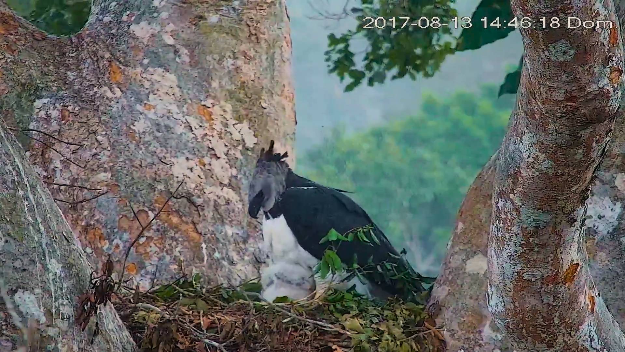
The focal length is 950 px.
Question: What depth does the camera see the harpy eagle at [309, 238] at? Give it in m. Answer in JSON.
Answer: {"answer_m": 3.50}

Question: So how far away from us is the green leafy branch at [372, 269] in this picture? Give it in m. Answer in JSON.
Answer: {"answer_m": 3.43}

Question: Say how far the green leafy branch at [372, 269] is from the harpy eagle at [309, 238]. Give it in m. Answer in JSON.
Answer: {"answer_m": 0.26}

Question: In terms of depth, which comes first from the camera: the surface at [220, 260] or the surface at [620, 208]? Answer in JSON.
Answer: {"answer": "surface at [620, 208]"}

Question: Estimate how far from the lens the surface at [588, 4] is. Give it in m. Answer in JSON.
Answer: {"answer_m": 2.01}

